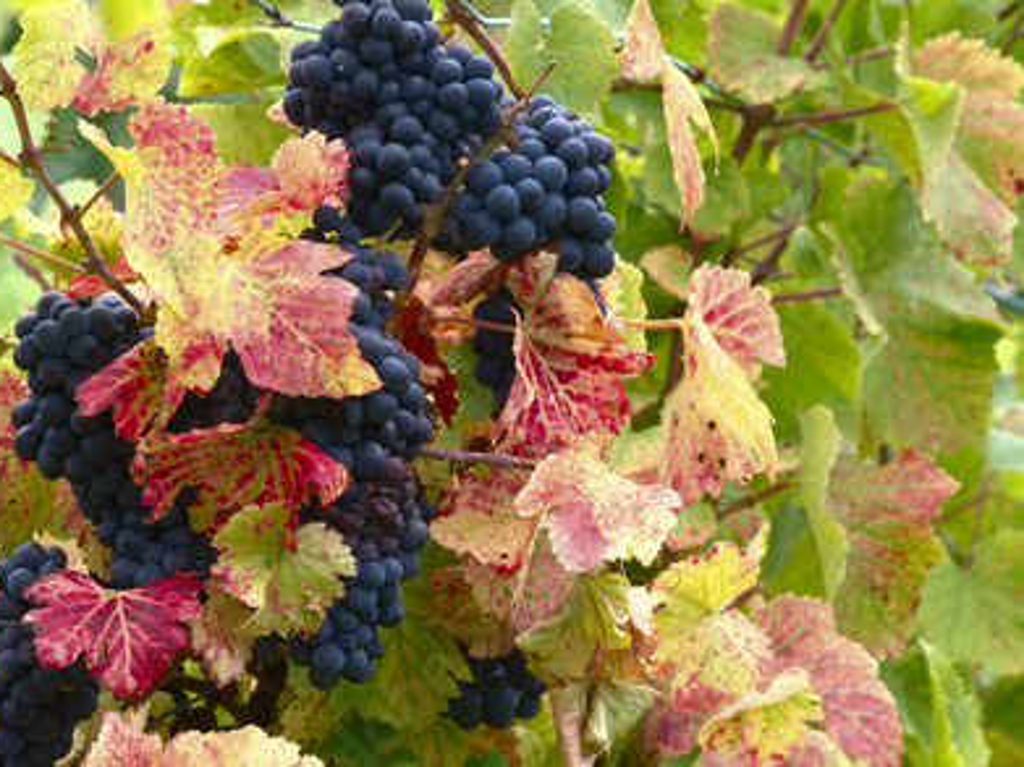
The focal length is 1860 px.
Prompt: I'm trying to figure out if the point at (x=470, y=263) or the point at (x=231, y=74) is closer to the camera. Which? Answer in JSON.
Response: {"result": "point at (x=470, y=263)"}

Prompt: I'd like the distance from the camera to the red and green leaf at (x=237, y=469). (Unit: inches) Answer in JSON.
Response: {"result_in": 29.7}

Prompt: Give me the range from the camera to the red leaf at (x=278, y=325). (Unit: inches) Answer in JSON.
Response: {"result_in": 28.8}

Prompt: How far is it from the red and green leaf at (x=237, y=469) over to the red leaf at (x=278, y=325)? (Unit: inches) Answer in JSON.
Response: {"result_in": 2.6}

